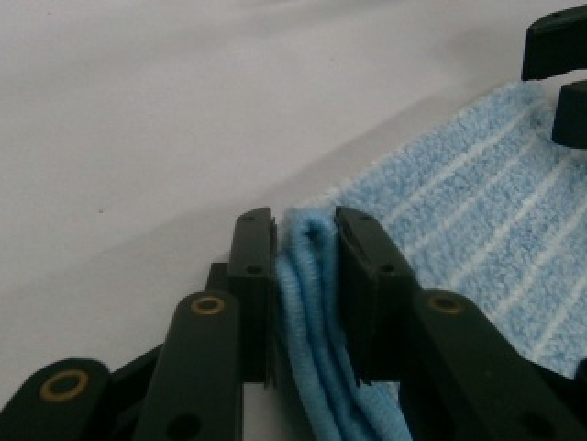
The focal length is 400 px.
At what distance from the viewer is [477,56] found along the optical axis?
0.669 ft

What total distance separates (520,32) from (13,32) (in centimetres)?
24.6

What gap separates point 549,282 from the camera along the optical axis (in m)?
0.134

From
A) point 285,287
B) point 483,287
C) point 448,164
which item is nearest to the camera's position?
point 285,287

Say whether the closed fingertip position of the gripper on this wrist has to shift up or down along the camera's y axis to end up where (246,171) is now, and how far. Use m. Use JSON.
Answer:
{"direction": "up", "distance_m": 0.023}

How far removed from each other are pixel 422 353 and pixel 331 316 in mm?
30

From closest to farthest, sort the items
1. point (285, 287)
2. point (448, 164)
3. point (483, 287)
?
1. point (285, 287)
2. point (483, 287)
3. point (448, 164)

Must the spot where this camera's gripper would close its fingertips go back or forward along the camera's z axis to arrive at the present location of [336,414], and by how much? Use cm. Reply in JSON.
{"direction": "back", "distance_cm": 2.6}

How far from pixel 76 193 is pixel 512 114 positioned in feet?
0.551

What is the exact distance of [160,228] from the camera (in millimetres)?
106

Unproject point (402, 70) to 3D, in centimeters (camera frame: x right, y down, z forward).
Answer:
(4.7, -6.5, 17.6)

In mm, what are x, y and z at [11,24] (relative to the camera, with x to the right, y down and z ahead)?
(-86, -60, 115)

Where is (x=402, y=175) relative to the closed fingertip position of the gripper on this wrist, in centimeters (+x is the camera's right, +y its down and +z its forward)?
(3.3, -2.2, 1.4)

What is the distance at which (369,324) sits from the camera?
74 mm

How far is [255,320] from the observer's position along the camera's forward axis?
7.2 cm

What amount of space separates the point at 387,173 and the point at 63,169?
0.094 meters

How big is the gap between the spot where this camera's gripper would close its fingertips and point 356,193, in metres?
0.023

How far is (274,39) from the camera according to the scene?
0.155 meters

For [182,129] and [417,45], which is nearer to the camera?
[182,129]

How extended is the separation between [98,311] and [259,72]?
98mm

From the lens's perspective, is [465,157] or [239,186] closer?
[239,186]

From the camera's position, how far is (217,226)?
0.371 ft

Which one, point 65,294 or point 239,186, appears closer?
point 65,294

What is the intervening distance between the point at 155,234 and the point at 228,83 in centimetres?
6.2

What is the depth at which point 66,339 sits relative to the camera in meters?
0.087

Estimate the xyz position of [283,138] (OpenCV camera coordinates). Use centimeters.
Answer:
(-0.4, -2.8, 13.6)

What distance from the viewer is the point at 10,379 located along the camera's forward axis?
0.080 m
